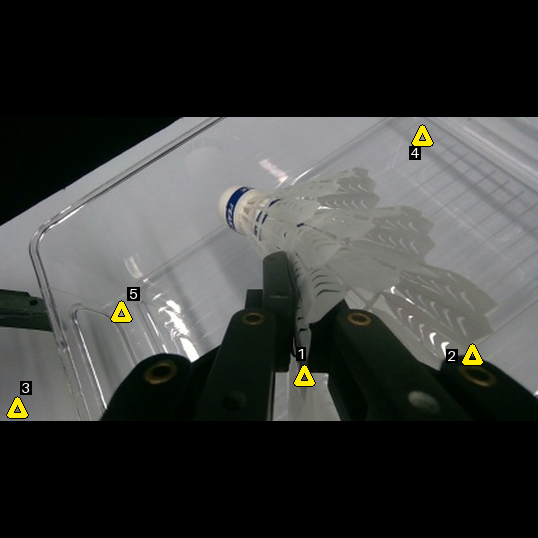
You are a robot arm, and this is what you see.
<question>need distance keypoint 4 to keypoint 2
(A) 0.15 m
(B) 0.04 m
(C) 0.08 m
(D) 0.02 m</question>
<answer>(A)</answer>
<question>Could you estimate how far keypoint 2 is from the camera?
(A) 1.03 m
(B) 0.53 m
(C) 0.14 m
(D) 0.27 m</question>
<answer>(C)</answer>
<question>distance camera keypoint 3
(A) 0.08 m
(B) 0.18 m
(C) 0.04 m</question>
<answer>(B)</answer>
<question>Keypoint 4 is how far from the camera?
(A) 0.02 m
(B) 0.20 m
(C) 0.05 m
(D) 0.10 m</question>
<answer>(B)</answer>
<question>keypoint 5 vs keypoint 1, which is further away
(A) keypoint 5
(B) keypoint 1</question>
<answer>(A)</answer>
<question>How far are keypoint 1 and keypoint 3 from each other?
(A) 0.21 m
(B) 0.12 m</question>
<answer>(A)</answer>
